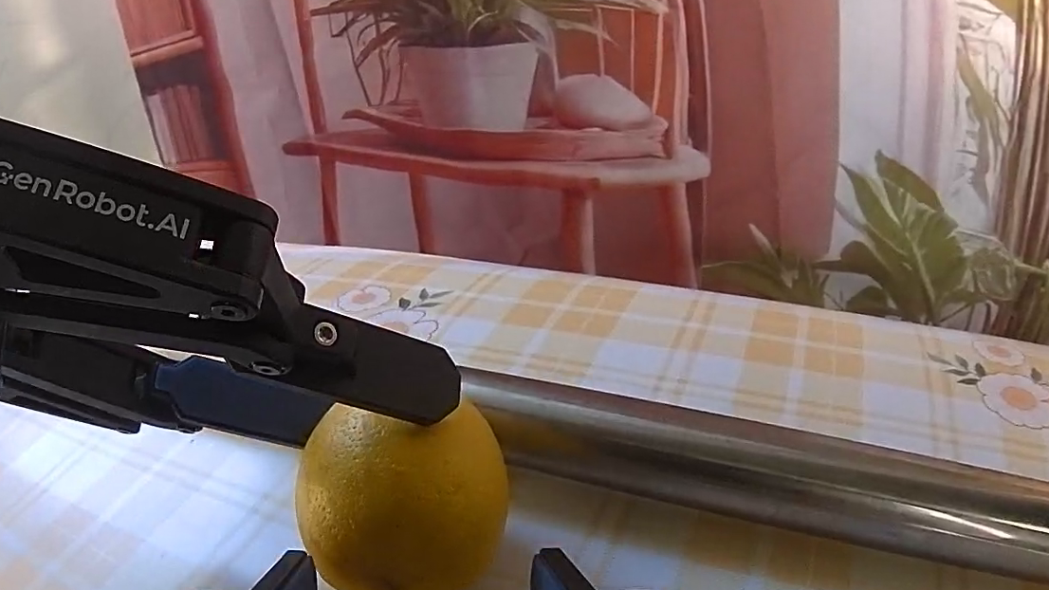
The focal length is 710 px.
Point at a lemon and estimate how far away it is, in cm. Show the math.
Pixel: (400, 507)
Endpoints: (296, 509), (507, 501)
Size in the image = √((507 − 296)² + (509 − 501)²) = 211 px
True size ≈ 5.3 cm
Depth = focal length × true size ÷ size in the image = 710 × 5.3 ÷ 211 = 17.8 cm
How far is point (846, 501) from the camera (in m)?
0.16
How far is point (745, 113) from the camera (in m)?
0.49
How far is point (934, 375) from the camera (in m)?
0.22
